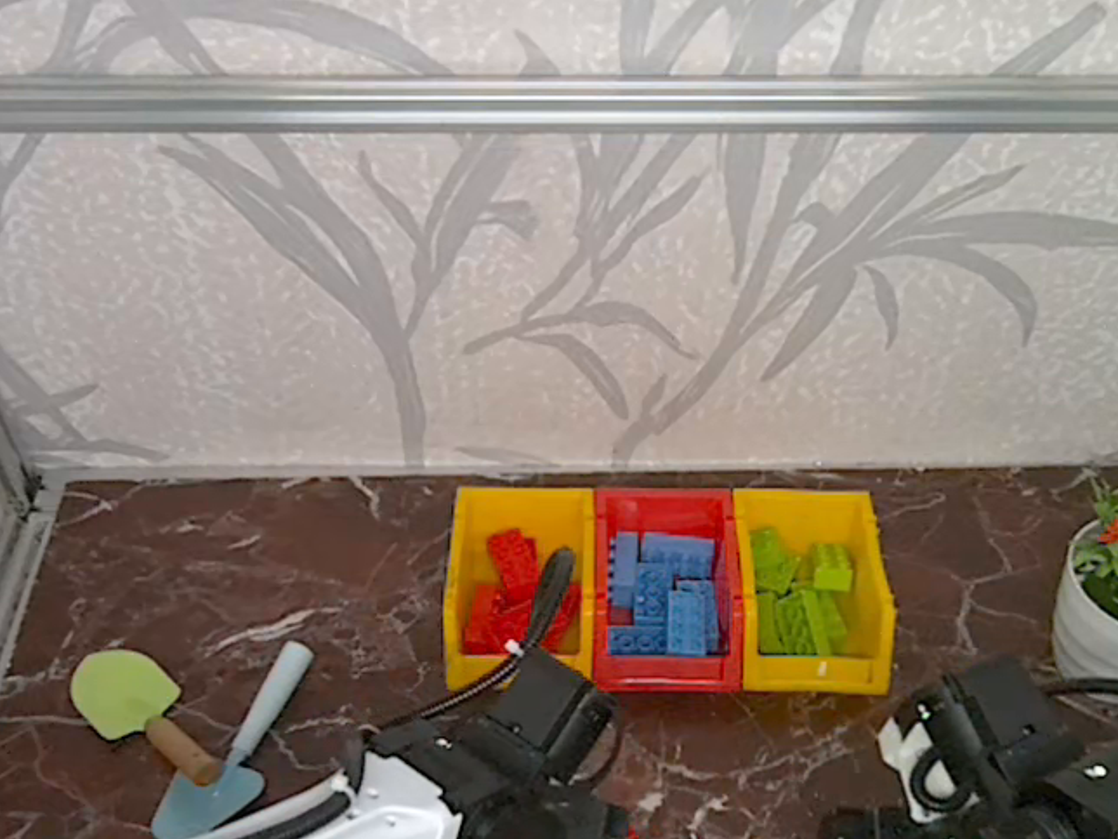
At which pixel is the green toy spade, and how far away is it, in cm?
(118, 693), 107.4 cm
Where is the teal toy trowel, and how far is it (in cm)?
(289, 666), 106.0 cm
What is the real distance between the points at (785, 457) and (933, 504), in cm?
15.1
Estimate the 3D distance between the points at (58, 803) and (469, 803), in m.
0.527
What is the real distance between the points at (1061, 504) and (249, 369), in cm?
77.2
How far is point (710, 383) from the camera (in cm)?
119.6
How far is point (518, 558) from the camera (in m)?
1.117
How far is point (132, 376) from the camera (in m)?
1.186
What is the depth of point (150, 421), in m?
1.222
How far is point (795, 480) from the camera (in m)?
1.233
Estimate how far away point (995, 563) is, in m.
1.167
